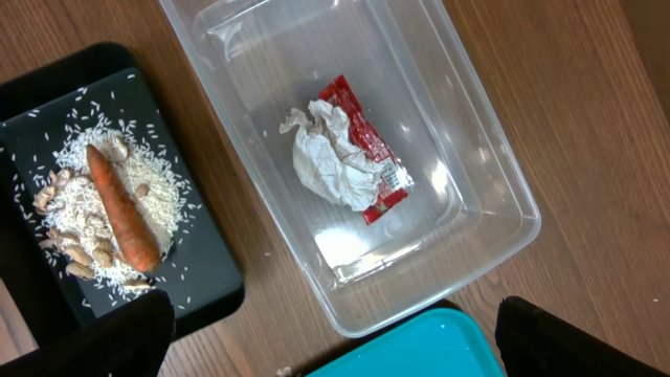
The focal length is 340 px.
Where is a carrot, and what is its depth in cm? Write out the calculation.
Pixel: (119, 209)
Edge pixels: (98, 150), (149, 272)
Span in pixels = sqrt((149 - 98)^2 + (272 - 150)^2) = 132 px
Actual span: about 12.5 cm
Depth = focal length * actual span / span in pixels = 340 * 12.5 / 132 = 32.2 cm
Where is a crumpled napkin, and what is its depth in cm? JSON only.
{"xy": [330, 157], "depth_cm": 29.2}
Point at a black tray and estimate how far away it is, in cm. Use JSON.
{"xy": [199, 273], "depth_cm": 34.6}
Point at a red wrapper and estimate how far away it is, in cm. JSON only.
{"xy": [365, 141], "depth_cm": 29.5}
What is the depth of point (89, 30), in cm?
33.4
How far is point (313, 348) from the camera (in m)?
0.361
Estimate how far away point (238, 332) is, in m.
0.353
